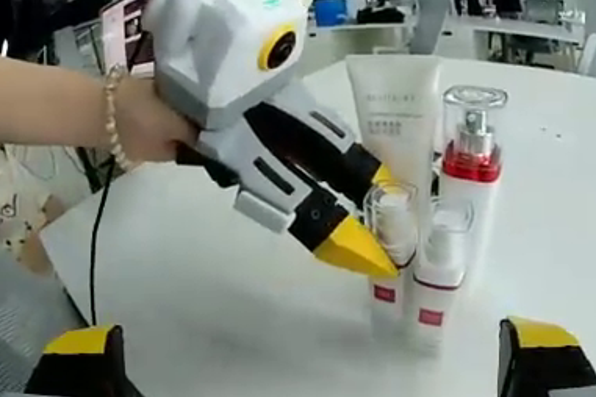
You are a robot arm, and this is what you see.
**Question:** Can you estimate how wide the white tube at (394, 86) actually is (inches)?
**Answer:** Approximately 1.9 inches.

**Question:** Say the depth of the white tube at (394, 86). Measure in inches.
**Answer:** Estimated at 7.7 inches.

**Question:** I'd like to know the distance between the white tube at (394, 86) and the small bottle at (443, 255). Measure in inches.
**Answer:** ~4.2 inches

